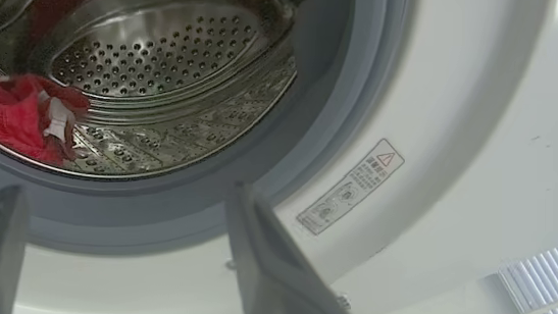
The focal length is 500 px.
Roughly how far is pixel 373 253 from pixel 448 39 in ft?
0.51

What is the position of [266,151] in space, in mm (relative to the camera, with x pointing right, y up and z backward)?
(-10, 4, -375)

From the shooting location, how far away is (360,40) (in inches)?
12.47

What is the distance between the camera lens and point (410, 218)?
385 millimetres

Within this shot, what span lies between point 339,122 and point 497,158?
103 mm

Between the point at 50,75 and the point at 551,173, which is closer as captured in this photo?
the point at 551,173

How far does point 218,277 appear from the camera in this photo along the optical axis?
1.332ft

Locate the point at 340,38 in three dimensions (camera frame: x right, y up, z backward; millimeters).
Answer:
(35, 72, -330)

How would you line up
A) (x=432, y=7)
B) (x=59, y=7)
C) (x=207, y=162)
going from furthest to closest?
(x=59, y=7)
(x=207, y=162)
(x=432, y=7)

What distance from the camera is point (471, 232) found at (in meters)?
0.40

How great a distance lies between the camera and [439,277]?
1.379 feet

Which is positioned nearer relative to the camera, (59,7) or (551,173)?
(551,173)

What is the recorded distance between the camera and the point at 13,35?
634 mm

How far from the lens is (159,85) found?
0.73m

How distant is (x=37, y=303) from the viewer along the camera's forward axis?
38.1 centimetres

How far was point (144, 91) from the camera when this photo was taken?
72.6cm

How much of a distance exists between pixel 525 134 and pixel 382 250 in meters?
0.12

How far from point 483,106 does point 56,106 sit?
363 mm

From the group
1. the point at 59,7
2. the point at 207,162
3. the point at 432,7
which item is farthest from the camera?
the point at 59,7

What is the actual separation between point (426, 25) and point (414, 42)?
0.035ft

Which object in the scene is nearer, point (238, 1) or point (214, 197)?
point (214, 197)

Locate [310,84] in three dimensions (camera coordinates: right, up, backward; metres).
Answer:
(0.019, 0.049, -0.361)

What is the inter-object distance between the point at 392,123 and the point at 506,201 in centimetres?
9.9
